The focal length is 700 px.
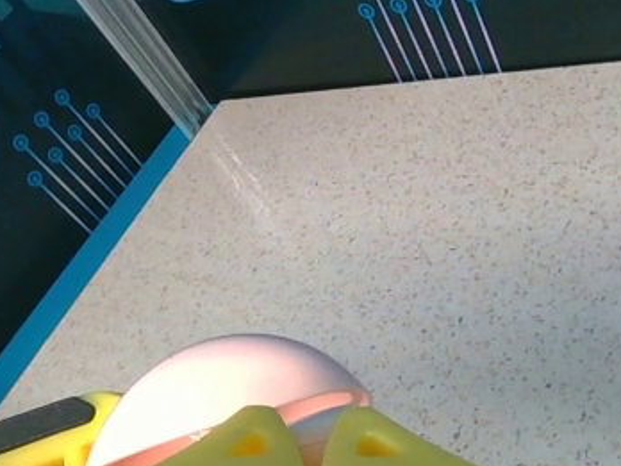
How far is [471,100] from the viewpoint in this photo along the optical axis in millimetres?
639

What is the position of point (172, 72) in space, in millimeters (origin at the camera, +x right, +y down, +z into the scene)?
(-176, -205, 880)

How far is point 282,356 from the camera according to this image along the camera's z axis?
0.375ft

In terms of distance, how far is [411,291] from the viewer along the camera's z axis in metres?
0.526

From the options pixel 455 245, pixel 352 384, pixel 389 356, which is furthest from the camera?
pixel 455 245

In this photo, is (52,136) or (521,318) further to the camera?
(52,136)

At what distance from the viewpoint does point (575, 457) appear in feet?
1.280

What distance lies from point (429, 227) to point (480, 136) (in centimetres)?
10.4

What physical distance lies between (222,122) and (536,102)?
1.286 feet

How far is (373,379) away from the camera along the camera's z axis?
0.490 metres

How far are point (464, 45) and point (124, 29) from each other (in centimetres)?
42.0

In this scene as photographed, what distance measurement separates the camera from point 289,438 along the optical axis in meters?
0.085

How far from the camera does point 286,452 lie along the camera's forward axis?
0.267ft

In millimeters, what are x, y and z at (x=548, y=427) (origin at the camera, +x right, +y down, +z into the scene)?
(137, 112, 409)

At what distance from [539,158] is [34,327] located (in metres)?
0.545

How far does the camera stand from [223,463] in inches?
3.06

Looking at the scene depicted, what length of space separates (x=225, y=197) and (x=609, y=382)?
43.3 cm

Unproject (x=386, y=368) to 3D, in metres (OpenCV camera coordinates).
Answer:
(0.053, 0.094, 0.491)

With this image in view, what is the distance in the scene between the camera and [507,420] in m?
0.423

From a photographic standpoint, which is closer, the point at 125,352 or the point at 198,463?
the point at 198,463

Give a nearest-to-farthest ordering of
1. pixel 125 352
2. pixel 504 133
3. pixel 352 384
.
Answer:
pixel 352 384, pixel 504 133, pixel 125 352

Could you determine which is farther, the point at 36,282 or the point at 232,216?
the point at 36,282

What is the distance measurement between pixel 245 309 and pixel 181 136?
38.3 cm
